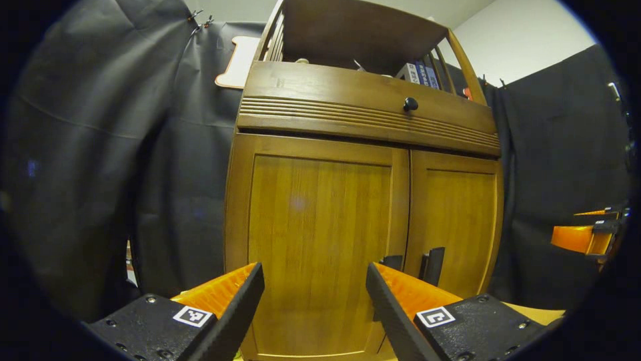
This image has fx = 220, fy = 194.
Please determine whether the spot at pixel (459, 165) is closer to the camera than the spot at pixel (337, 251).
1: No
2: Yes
1
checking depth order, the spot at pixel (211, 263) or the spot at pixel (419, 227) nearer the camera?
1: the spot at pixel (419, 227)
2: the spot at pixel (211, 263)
1
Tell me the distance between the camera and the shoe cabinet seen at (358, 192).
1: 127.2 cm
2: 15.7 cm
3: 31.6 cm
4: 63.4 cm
3
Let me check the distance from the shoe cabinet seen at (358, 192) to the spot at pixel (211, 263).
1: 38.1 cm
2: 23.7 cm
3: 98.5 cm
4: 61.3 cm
4
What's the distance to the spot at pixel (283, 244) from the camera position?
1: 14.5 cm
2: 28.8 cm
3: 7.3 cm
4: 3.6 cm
2
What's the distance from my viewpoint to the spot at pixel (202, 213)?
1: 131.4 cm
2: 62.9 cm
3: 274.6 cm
2
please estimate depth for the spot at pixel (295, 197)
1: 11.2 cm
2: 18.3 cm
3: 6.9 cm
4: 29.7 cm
4
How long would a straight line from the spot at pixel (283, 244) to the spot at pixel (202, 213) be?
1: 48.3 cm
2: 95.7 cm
1
